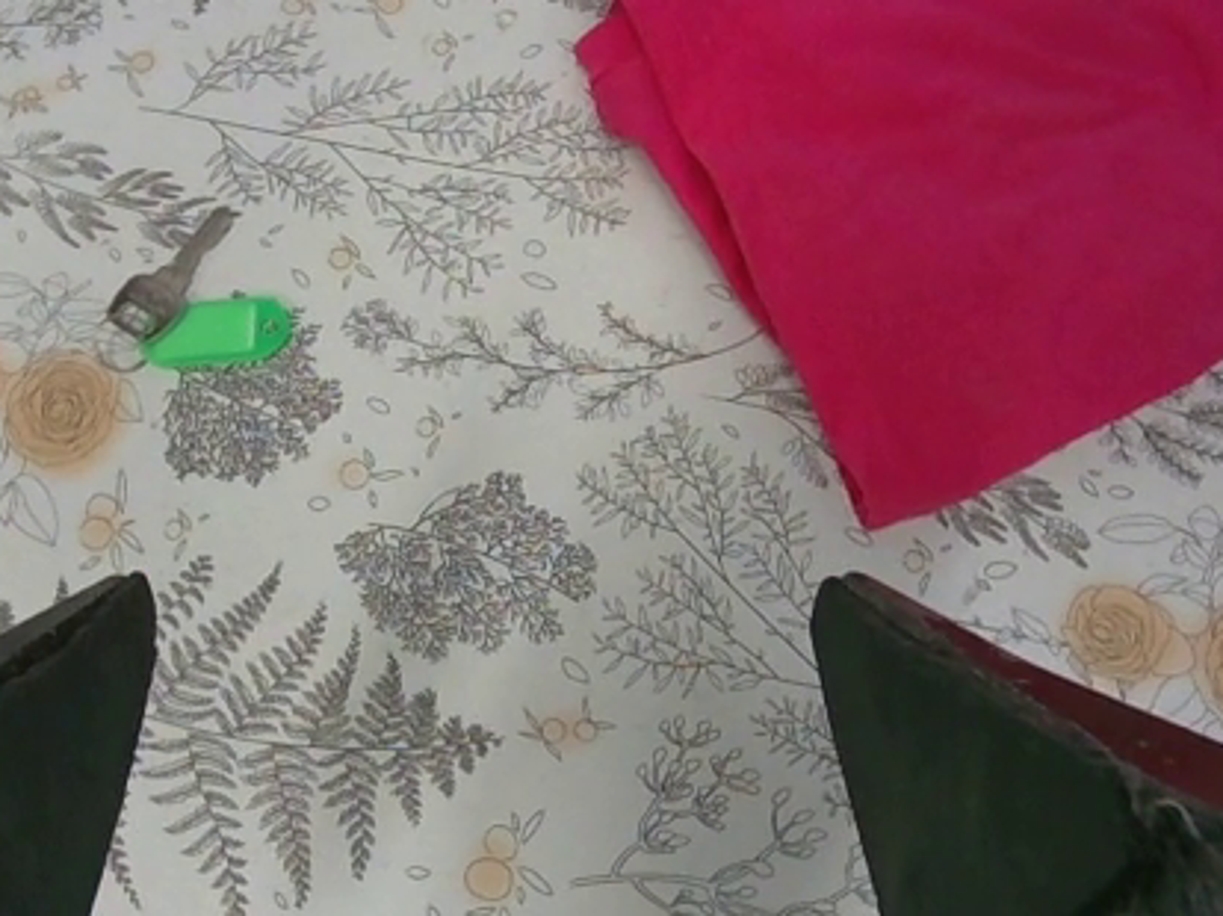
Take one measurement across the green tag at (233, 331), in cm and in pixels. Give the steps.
Actual span ≈ 4.6 cm
Edge pixels: (147, 341), (291, 325)
Span in pixels = √((291 − 147)² + (341 − 325)²) = 145 px
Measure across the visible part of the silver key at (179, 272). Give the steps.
Actual span ≈ 5.0 cm
Edge pixels: (123, 329), (234, 218)
Span in pixels = √((234 − 123)² + (329 − 218)²) = 157 px
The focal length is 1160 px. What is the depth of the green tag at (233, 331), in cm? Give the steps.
Depth = focal length × actual span ÷ span in pixels = 1160 × 4.6 ÷ 145 = 36.8 cm
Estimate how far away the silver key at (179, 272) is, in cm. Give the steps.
Depth = focal length × actual span ÷ span in pixels = 1160 × 5.0 ÷ 157 = 36.9 cm
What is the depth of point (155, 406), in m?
0.361
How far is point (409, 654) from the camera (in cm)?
33.2
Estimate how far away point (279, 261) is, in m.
0.371
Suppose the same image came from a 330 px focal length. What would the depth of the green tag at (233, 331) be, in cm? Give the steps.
Depth = focal length × actual span ÷ span in pixels = 330 × 4.6 ÷ 145 = 10.5 cm
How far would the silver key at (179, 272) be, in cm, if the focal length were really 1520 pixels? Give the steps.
Depth = focal length × actual span ÷ span in pixels = 1520 × 5.0 ÷ 157 = 48.4 cm
